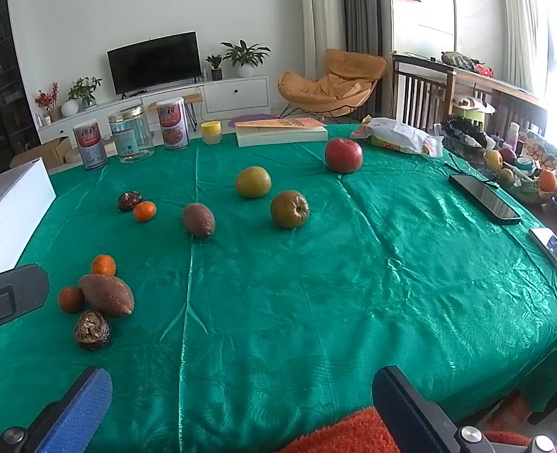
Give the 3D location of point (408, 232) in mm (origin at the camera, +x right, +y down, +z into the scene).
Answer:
(179, 3, 400)

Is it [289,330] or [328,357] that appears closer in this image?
[328,357]

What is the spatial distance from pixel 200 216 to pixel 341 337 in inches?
8.75

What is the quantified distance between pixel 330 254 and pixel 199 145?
489 mm

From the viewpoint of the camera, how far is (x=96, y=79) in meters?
2.478

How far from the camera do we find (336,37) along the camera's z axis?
251.5 centimetres

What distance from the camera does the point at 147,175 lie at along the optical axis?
58.2 cm

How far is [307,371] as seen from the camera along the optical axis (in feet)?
0.768

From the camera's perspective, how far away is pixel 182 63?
8.697ft

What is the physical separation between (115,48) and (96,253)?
3.023m

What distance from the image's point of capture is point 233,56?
2.684 m

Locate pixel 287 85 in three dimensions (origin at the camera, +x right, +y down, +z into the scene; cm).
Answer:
(9.2, -106.3, 214.7)

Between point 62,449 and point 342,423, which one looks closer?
point 62,449

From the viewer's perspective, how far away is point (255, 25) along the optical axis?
2616 millimetres

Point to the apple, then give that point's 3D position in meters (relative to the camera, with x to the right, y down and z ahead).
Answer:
(344,154), at (0.116, -0.129, 0.527)

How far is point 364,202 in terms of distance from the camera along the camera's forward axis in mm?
462

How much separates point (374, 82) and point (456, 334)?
2424mm

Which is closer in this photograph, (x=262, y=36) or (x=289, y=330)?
(x=289, y=330)
